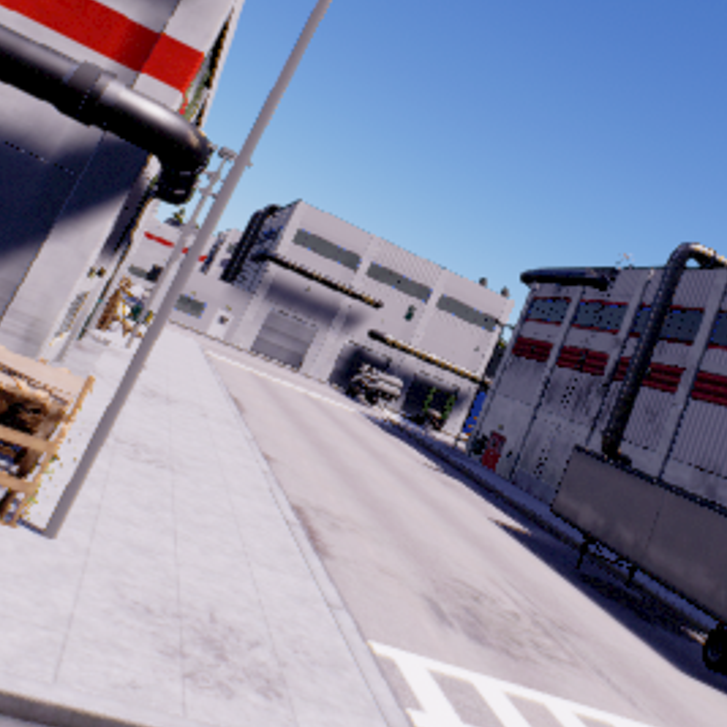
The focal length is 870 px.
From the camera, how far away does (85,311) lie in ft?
99.7

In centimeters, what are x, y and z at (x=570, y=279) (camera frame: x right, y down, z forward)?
(1404, -567, 5720)

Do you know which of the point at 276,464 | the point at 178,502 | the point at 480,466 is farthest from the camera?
the point at 480,466

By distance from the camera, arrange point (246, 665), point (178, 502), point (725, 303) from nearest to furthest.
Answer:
point (246, 665)
point (178, 502)
point (725, 303)

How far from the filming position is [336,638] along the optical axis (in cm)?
1389

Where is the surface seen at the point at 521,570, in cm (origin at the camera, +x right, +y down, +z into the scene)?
(502, 608, 2769)

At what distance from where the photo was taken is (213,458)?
79.1 feet

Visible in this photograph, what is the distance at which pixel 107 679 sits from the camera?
1002 centimetres

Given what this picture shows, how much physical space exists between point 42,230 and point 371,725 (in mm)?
12801

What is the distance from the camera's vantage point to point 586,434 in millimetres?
50228

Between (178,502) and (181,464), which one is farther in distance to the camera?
(181,464)

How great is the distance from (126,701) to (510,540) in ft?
81.6

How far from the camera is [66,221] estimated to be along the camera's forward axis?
1947 centimetres

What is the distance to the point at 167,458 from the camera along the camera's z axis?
859 inches

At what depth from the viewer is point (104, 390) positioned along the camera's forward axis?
2802 cm

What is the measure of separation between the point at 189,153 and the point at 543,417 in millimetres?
41130

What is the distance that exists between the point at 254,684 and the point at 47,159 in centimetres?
1264

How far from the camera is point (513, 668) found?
16947 millimetres

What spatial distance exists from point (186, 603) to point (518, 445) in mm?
46951

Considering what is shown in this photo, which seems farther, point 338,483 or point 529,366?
point 529,366

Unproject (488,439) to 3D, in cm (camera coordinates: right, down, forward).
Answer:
(933, 511, 6371)

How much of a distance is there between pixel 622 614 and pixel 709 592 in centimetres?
306

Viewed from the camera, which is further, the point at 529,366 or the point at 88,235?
the point at 529,366
